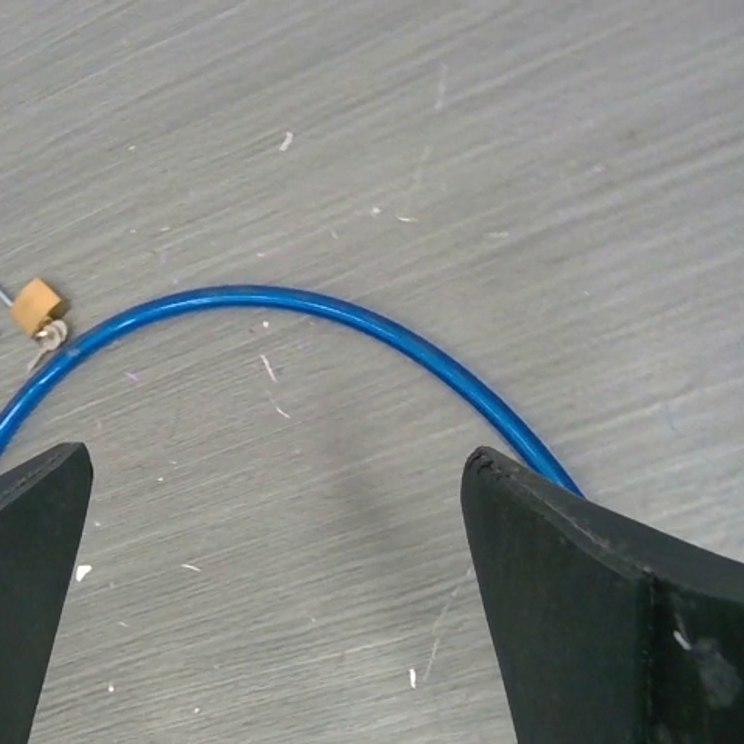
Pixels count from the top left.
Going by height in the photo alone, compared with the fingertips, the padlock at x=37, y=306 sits higher.
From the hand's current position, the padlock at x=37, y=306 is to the left.
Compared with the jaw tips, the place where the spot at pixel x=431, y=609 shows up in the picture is lower.
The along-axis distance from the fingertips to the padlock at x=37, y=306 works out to 210 millimetres.
